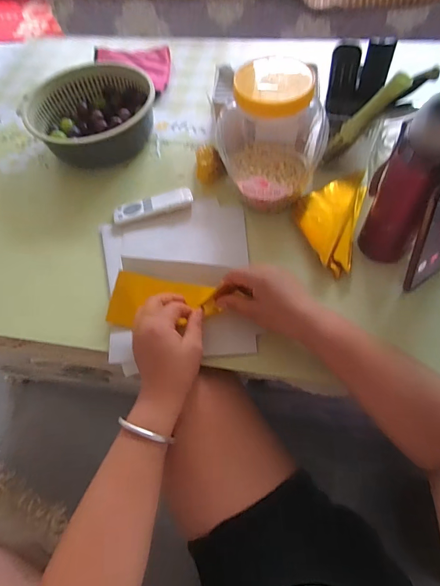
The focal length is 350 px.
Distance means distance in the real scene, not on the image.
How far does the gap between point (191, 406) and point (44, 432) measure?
0.703 meters

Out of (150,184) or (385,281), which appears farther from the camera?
(150,184)

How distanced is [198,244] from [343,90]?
335 mm

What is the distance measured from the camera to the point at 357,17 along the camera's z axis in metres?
1.034

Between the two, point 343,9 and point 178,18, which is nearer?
point 343,9

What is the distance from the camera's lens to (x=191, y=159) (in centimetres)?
62.3

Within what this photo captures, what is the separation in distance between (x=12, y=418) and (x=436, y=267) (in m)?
0.998

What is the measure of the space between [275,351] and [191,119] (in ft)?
1.610

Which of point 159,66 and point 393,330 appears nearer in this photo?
point 393,330

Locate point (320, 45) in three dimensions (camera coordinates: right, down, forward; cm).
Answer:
(21.7, -53.6, 72.6)

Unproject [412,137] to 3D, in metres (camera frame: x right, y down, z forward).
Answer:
(0.202, -0.164, 0.356)

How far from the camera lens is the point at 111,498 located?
339mm

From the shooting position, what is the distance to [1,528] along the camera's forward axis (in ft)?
1.744

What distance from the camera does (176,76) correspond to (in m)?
0.761

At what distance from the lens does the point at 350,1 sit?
3.396 feet

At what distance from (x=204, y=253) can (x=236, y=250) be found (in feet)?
0.158

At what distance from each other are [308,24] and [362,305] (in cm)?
106.6

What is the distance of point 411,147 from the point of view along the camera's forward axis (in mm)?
361

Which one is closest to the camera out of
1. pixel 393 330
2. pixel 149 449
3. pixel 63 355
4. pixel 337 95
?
pixel 149 449

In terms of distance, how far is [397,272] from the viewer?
19.08 inches

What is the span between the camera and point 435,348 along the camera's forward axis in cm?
44.4

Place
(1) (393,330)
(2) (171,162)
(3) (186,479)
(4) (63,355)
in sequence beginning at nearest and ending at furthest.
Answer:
1. (3) (186,479)
2. (1) (393,330)
3. (2) (171,162)
4. (4) (63,355)

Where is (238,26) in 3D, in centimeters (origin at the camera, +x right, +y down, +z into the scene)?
(6.3, -87.9, 111.0)
